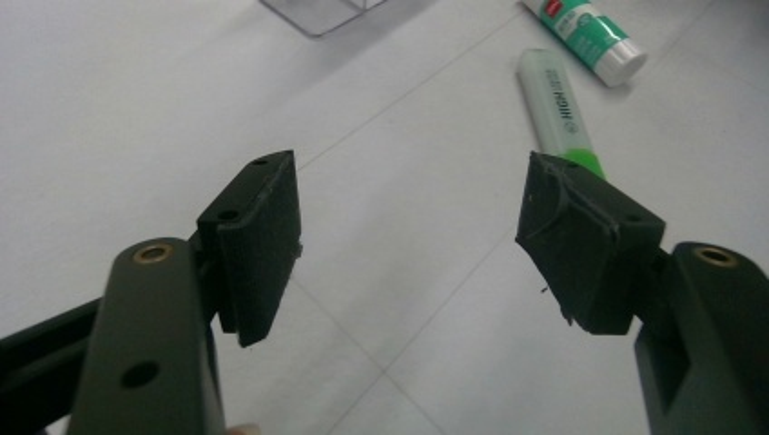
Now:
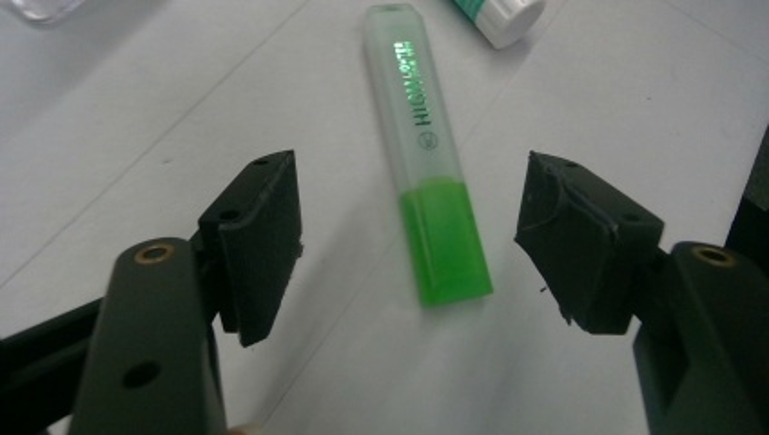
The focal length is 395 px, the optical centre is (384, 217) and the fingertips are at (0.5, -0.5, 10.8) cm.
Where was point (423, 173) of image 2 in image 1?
[566, 150]
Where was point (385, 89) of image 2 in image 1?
[539, 96]
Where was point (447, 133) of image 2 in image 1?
[582, 126]
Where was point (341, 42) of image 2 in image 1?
[501, 69]
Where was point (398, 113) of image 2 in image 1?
[549, 110]
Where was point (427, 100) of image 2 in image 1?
[569, 106]
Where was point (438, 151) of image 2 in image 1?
[577, 135]
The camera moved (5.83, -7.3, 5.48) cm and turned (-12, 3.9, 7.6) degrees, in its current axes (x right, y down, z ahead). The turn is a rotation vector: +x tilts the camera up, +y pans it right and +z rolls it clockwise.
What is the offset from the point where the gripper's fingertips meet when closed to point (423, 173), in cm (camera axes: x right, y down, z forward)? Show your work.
Match in image 1: (566, 150)
Lens distortion: small
Without the rotation = (566, 150) rotated by (12, -3.9, -7.6) degrees = (529, 41)
Parallax in y = 41 - 173 = -132 px
Pixels from centre = 41 - 217 = -176 px
Depth = (focal length * move down - pixels from centre * move ahead) / parallax = (395 * (-7.3) - (-176) * 5.48) / (-132) = (-2883.5 - (-964.48)) / (-132) = -1919.02 / (-132) = 14.5 cm
Right of the camera = (x - centre x) * depth / focal length = (423 - 384) * 14.5 / 395 = 1.4 cm
Down from the camera = (y - centre y) * depth / focal length = (173 - 217) * 14.5 / 395 = -1.6 cm
From the fingertips = (right, down, depth) - fingertips = (1.4, -1.6, 14.5) - (0.5, -0.5, 10.8) = (0.9, -1.1, 3.7) cm
Would closing now pinch that exact spot? no
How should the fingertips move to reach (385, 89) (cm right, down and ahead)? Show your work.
Match in image 1: (539, 96)
Lens distortion: small
Without the rotation = (539, 96) rotated by (12, -3.9, -7.6) degrees = (498, -18)
Parallax in x = 498 - 385 = 113 px
Pixels from centre = 498 - 384 = 114 px
Depth = (focal length * move right - pixels from centre * move ahead) / parallax = (395 * 5.83 - 114 * 5.48) / 113 = (2302.85 - 624.72) / 113 = 1678.13 / 113 = 14.9 cm
Right of the camera = (x - centre x) * depth / focal length = (385 - 384) * 14.9 / 395 = 0.0 cm
Down from the camera = (y - centre y) * depth / focal length = (89 - 217) * 14.9 / 395 = -4.8 cm
From the fingertips = (right, down, depth) - fingertips = (0.0, -4.8, 14.9) - (0.5, -0.5, 10.8) = (-0.5, -4.3, 4.1) cm
Would closing now pinch that exact spot? no
